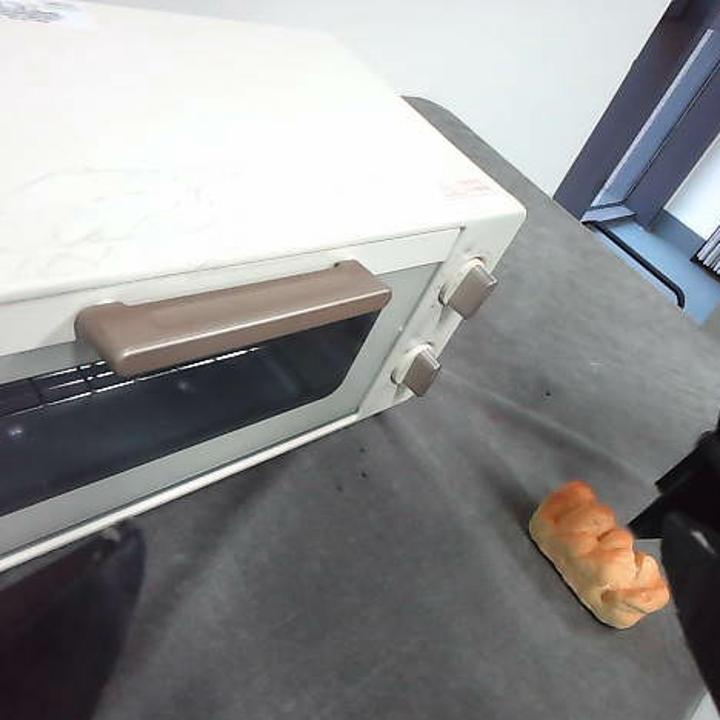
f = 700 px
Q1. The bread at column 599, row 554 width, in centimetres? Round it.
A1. 6 centimetres

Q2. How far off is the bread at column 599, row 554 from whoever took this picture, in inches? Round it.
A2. 19 inches

